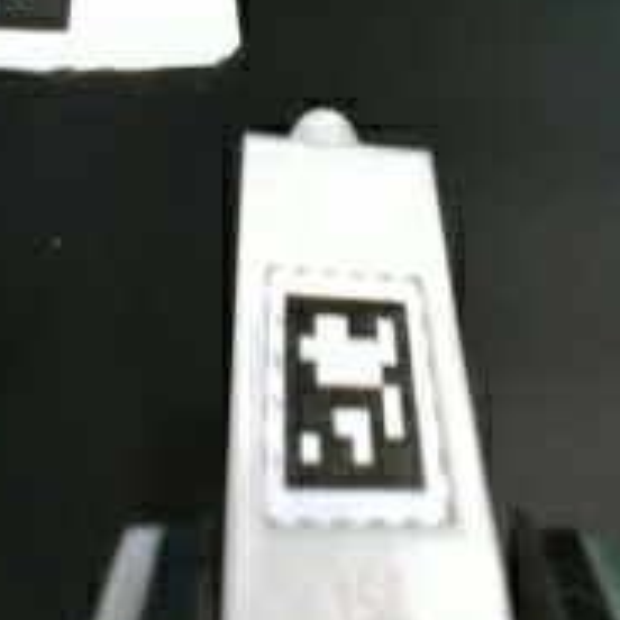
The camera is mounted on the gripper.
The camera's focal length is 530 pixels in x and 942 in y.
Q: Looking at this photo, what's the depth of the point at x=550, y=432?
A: about 0.12 metres
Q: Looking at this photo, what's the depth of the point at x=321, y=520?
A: about 0.07 metres
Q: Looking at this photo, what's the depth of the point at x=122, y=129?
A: about 0.15 metres
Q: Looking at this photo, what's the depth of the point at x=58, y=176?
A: about 0.14 metres
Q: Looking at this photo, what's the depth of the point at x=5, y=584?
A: about 0.10 metres
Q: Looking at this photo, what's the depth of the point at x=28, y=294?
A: about 0.12 metres
